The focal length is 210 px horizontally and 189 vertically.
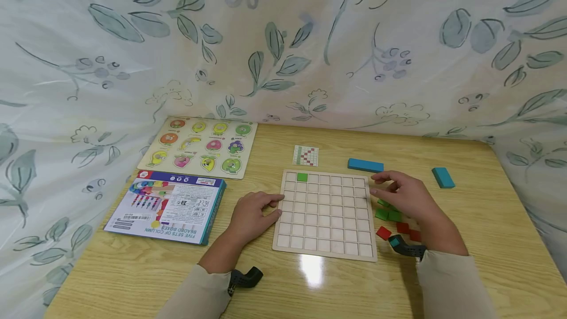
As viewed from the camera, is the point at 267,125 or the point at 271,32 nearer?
the point at 271,32

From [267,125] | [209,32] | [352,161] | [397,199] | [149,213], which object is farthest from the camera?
[267,125]

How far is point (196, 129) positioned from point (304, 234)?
1.539 ft

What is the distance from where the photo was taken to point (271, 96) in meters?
0.531

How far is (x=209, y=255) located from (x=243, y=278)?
0.081 meters

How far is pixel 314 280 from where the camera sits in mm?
419

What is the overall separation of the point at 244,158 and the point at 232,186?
95mm

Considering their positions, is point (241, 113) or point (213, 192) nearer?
point (213, 192)

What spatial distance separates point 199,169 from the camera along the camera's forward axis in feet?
1.854

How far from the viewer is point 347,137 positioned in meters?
0.634

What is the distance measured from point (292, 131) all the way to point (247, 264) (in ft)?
1.350

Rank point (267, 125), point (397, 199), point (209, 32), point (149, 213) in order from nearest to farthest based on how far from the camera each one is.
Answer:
point (209, 32), point (397, 199), point (149, 213), point (267, 125)

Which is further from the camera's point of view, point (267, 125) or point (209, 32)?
point (267, 125)

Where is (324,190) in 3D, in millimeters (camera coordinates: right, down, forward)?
(108, 86, 529)

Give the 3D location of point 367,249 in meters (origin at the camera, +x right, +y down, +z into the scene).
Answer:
(0.185, 0.215, 0.449)

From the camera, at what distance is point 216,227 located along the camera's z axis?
0.490 meters

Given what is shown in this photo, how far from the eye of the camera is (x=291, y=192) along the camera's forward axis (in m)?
0.526

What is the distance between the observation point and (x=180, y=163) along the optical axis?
1.896 feet

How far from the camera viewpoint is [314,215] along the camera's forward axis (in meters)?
0.494

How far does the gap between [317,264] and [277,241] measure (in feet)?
0.319

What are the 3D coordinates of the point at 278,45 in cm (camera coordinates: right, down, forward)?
(-0.7, -25.7, 42.2)

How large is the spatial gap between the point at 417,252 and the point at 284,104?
18.13 inches

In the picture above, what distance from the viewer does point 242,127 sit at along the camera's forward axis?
2.132ft
